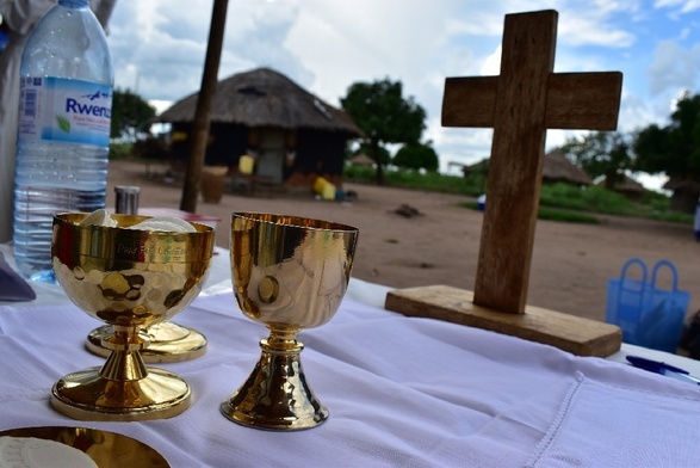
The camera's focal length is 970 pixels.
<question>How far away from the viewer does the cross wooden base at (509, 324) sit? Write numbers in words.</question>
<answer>thirty-nine inches</answer>
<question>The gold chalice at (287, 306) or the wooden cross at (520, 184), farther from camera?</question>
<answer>the wooden cross</answer>
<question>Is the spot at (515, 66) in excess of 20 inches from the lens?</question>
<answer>yes</answer>
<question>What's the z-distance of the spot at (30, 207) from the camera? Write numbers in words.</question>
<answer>forty-four inches</answer>
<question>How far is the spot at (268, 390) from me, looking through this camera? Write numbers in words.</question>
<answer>thirty inches</answer>
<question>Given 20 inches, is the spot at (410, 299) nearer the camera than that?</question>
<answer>no</answer>
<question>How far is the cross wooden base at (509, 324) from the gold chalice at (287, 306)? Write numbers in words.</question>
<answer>thirteen inches</answer>
